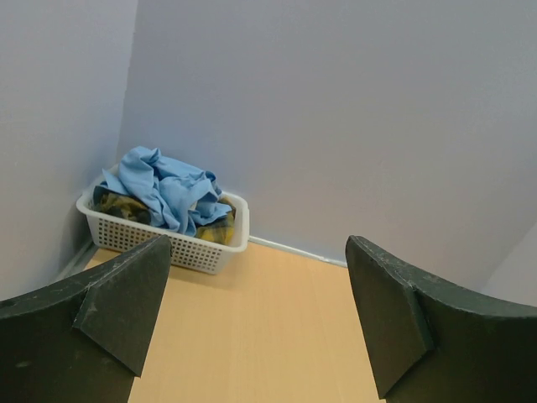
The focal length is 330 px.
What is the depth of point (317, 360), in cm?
62.3
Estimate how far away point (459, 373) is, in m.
0.064
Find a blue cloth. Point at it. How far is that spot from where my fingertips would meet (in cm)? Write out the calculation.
Where the fingertips would meet: pixel (257, 242), depth: about 14.9 cm
Blue cloth: pixel (179, 193), depth: about 68.0 cm
Forward = object depth - fingertip depth = 68.0 - 14.9 = 53.1 cm
Right of the fingertips: about -18.2 cm
Down from the fingertips: about -4.3 cm
Total distance = sqrt(forward^2 + right^2 + down^2) = sqrt(53.1^2 + (-18.2)^2 + (-4.3)^2) = 56.3 cm
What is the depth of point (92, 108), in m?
0.604
